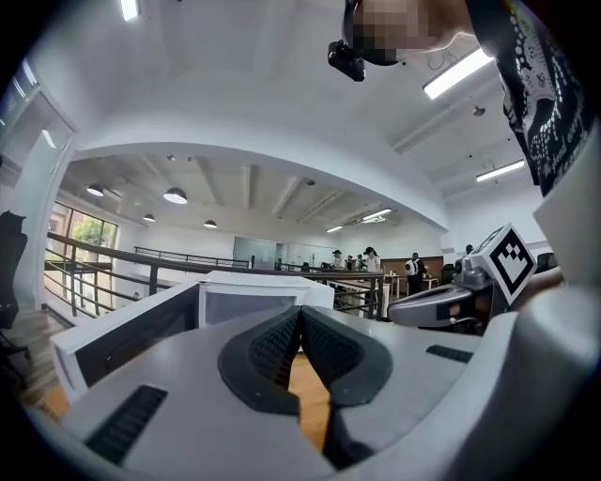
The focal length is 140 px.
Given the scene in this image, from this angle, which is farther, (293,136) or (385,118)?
(385,118)

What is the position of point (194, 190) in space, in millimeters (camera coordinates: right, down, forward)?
(-3537, -1665, 3976)

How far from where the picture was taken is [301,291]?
44.1 centimetres

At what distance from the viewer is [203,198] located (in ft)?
14.600

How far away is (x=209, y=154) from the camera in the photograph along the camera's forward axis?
4.011 ft

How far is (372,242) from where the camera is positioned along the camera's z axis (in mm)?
4878

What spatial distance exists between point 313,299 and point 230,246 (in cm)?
496.6

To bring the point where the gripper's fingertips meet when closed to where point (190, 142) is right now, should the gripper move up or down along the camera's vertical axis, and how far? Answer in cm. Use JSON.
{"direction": "up", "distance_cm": 103.3}

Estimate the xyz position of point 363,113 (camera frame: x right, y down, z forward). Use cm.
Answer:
(106.8, -213.5, 179.5)

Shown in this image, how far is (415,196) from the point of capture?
2346mm

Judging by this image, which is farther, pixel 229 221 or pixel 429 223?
pixel 229 221

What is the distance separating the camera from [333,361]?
0.219 ft

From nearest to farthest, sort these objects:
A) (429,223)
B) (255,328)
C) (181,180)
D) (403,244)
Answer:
(255,328) < (429,223) < (181,180) < (403,244)

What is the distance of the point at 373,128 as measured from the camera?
2.040 meters

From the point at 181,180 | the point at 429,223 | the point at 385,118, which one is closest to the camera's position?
the point at 385,118

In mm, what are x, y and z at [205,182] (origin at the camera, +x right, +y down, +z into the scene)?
(-2890, -1736, 3669)

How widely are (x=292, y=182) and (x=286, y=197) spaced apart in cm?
72.4

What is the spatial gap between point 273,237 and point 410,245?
476.0 cm

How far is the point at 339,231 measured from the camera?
16.633 feet

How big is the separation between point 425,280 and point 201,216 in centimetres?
737.1

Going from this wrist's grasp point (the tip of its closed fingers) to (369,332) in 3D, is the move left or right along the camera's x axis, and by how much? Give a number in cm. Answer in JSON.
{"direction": "right", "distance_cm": 2.7}

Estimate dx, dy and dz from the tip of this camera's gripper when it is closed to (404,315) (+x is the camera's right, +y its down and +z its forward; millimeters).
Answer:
(104, 28, 12)

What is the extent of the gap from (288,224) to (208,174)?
10.245 feet

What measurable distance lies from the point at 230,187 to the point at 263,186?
1104mm

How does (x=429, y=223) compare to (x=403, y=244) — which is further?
(x=403, y=244)

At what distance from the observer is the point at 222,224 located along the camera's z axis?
15.286ft

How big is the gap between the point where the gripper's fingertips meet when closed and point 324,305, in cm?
36.3
